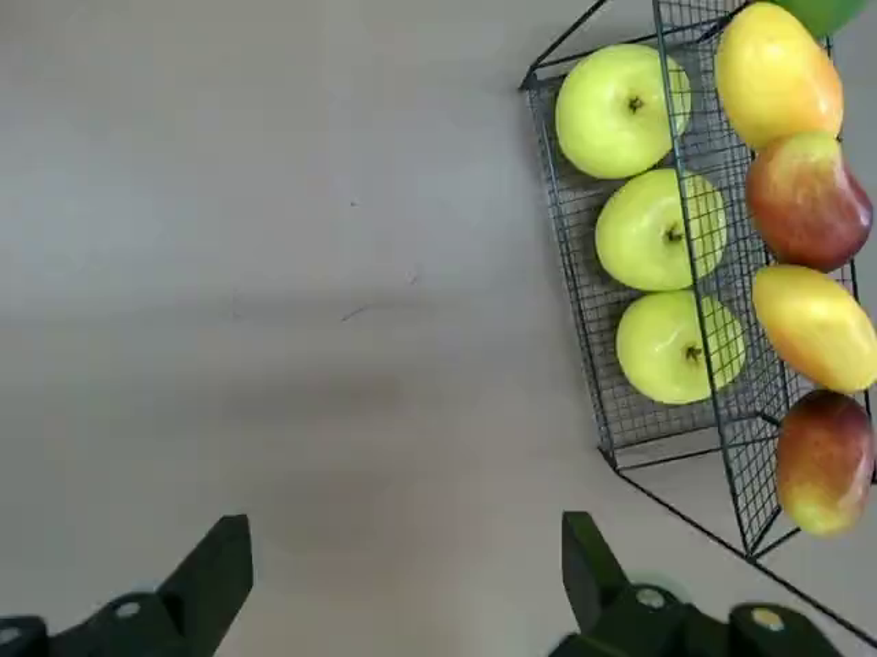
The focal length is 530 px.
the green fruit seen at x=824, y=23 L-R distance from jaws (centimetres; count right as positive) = 23.4
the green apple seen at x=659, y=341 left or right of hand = right
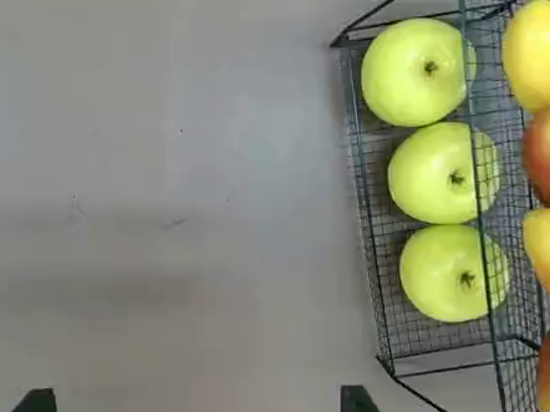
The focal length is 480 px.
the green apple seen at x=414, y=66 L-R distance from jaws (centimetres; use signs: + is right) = 18.7
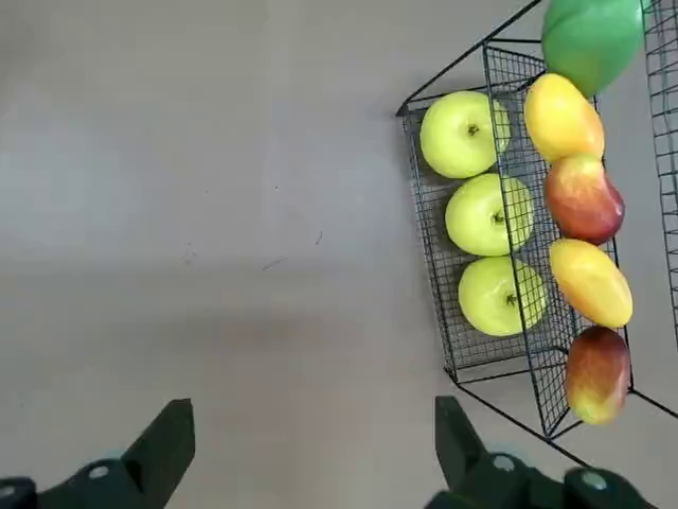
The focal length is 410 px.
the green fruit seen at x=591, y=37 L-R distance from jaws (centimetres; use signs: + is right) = 21.3
